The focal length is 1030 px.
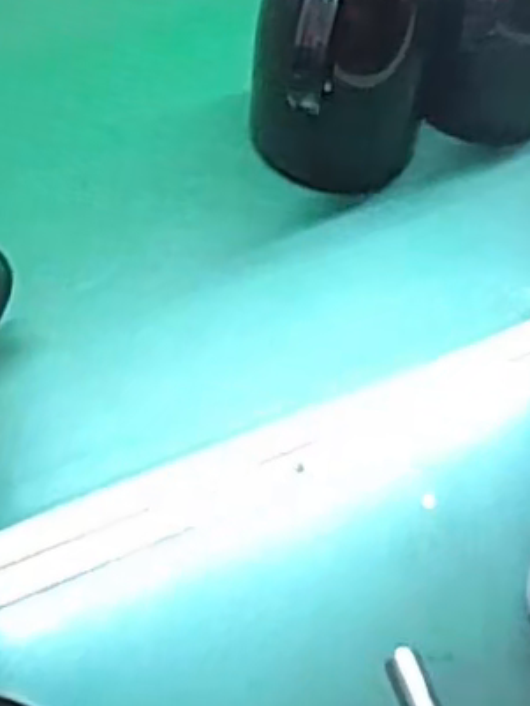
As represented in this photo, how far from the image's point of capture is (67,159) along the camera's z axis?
0.752 meters

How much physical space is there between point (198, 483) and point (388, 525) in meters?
0.116

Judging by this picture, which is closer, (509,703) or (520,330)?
(509,703)

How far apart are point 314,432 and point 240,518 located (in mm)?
73

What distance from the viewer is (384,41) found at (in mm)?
679

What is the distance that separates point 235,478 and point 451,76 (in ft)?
1.127

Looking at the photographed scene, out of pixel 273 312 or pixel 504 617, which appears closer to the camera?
pixel 504 617

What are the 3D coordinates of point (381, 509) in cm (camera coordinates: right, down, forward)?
(7.0, 9.4, 62.0)

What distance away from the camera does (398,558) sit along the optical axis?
603 mm

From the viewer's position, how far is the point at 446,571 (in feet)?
1.965

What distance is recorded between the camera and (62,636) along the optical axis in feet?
1.913

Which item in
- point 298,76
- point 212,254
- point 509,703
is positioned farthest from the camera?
point 212,254

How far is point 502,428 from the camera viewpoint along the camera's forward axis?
2.125ft

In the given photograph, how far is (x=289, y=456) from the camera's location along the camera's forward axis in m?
0.633

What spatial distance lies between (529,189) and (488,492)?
0.843 feet

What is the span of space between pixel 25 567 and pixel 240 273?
24.0 cm

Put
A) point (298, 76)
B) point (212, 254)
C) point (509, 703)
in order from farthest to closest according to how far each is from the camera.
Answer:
point (212, 254)
point (298, 76)
point (509, 703)

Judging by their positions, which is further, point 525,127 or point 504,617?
point 525,127

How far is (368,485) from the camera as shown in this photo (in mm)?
628

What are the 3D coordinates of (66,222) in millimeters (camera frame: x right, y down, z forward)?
(-140, -92, 722)

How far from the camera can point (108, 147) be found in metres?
0.761

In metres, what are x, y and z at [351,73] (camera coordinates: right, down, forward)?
(0.058, -0.187, 0.679)

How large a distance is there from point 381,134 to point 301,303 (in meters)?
0.135
